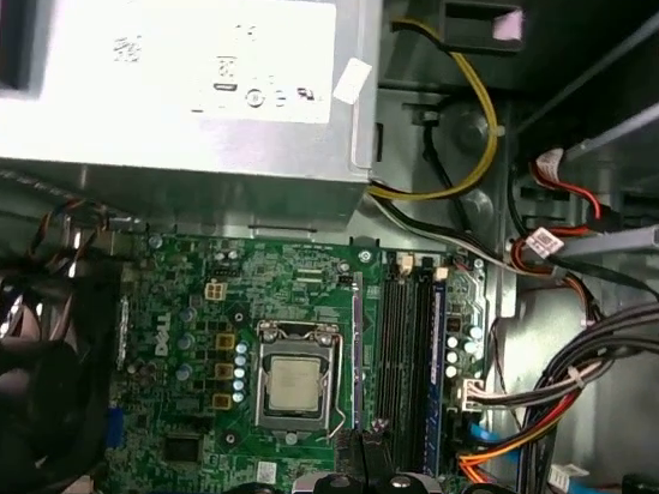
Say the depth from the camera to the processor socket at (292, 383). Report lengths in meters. around 0.287 m
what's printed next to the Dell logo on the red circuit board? The circuit board is green, not red.
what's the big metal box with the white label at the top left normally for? It's a power supply, which converts mains electricity to the voltages the computer's parts need.
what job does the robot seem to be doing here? It seems to be working on the inside of an open desktop computer, possibly fitting or removing a memory module.
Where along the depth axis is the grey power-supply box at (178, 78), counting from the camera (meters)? around 0.163 m
